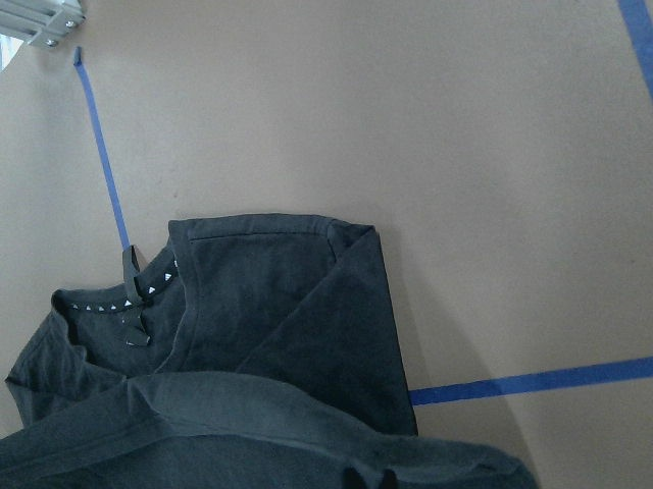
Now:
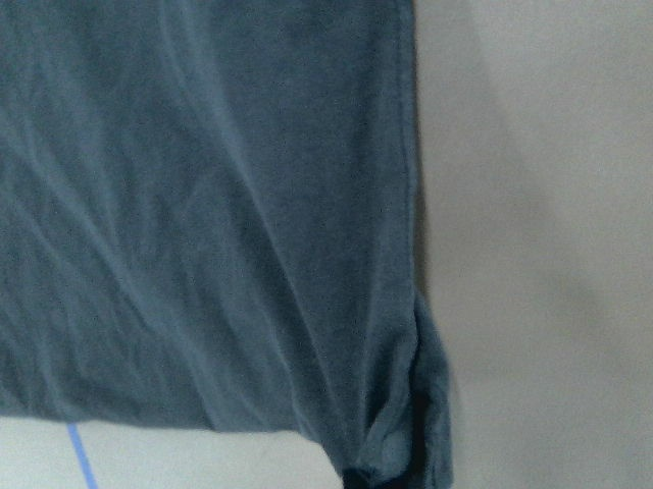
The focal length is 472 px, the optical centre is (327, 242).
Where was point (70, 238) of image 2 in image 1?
out of view
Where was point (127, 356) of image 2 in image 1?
out of view
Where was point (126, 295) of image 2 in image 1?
out of view
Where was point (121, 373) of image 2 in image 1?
out of view
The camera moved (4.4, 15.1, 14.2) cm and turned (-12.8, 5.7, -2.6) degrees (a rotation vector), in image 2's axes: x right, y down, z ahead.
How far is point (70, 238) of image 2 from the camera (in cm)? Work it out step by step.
Same point in image 1: out of view, so can't triangulate
Estimated depth: about 25.0 cm
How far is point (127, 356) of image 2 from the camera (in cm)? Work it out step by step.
Same point in image 1: out of view, so can't triangulate
Estimated depth: about 25.2 cm
